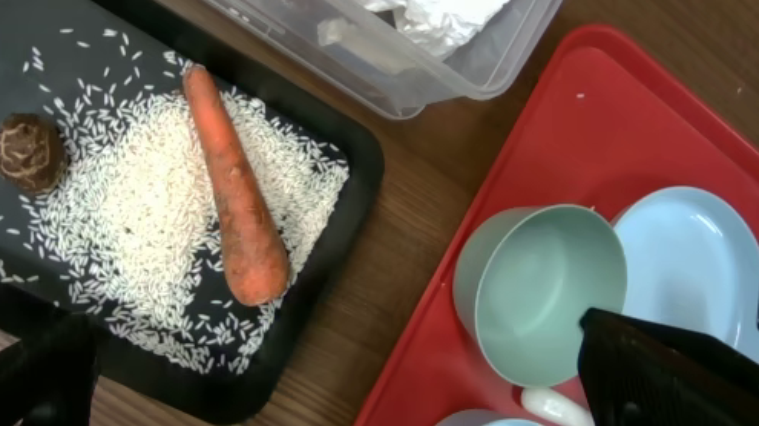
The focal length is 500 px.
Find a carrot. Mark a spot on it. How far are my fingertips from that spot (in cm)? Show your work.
Where the fingertips would meet: pixel (338, 340), depth ≈ 9.5 cm
Carrot: pixel (255, 255), depth ≈ 27.8 cm
Ahead = object depth − fingertip depth = 27.8 − 9.5 = 18.3 cm
Right of the fingertips ≈ -4.8 cm
Down from the fingertips ≈ 1.7 cm
Distance = √(ahead² + right² + down²) = √(18.3² + (-4.8)² + 1.7²) = 19.0 cm
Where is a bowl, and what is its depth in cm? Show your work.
Position in the image: (542, 270)
Edge pixels: (453, 295), (624, 295)
Size in pixels = 624 − 453 = 171 px
Actual size ≈ 12.0 cm
Depth = focal length × actual size / size in pixels = 500 × 12.0 / 171 = 35.1 cm
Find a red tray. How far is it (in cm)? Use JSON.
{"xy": [615, 138], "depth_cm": 40.0}
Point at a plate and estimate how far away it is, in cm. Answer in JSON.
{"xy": [695, 256], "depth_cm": 41.1}
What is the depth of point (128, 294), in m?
0.29
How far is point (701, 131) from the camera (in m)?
0.42
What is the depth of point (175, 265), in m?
0.30
